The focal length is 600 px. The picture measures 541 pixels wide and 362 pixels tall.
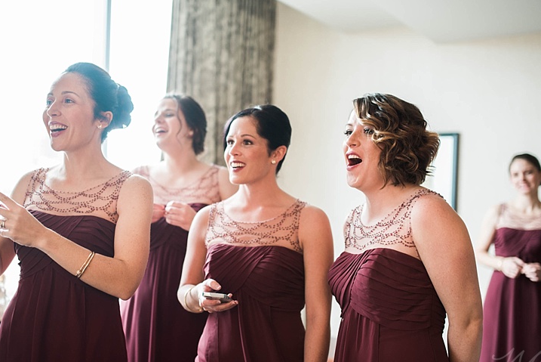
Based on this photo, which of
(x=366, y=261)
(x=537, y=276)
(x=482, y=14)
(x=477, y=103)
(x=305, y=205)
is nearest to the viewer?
(x=366, y=261)

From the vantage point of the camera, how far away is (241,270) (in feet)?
7.12

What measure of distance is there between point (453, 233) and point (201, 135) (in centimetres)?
190

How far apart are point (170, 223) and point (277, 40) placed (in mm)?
4291

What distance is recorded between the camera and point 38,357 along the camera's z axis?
1.89m

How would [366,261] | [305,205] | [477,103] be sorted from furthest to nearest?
1. [477,103]
2. [305,205]
3. [366,261]

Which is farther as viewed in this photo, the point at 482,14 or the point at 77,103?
the point at 482,14

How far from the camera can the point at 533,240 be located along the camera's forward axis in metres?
4.10

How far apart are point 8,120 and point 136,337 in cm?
211

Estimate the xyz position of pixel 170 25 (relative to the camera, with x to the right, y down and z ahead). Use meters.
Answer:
(-0.91, -1.41, 5.42)

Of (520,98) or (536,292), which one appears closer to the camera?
(536,292)

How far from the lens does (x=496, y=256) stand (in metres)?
4.21

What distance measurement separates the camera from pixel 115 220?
2.02 meters

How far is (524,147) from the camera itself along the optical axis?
5.33m

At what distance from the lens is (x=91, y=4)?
15.8ft

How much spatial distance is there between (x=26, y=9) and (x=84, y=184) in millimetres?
2754

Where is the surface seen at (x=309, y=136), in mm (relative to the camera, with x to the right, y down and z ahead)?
(422, -480, 6482)

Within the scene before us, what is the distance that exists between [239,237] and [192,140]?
3.90 feet

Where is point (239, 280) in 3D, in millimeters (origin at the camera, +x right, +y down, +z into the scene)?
(-113, 364, 2172)

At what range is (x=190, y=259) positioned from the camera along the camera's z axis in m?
2.39

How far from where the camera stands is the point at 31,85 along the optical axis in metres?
4.25

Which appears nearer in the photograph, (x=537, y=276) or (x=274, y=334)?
(x=274, y=334)

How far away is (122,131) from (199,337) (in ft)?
8.62
